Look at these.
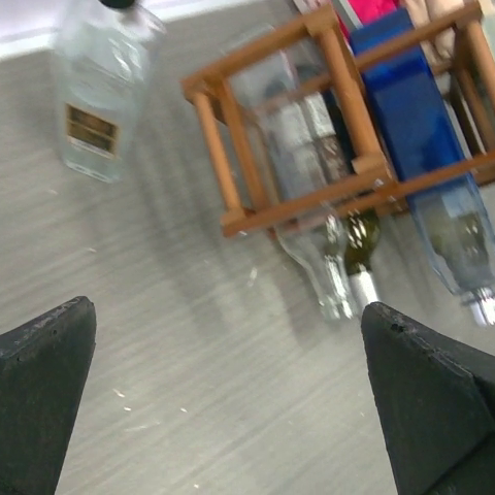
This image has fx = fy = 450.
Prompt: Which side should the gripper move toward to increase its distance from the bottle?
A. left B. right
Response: B. right

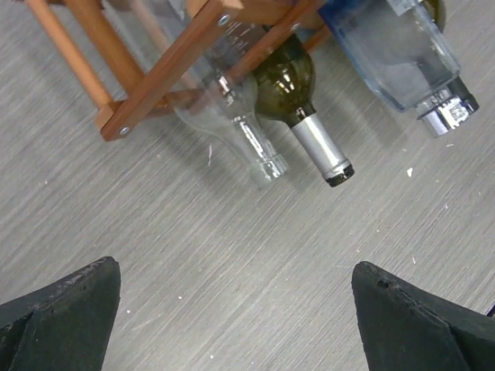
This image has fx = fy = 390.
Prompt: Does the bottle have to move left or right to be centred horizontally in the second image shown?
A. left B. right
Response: A. left

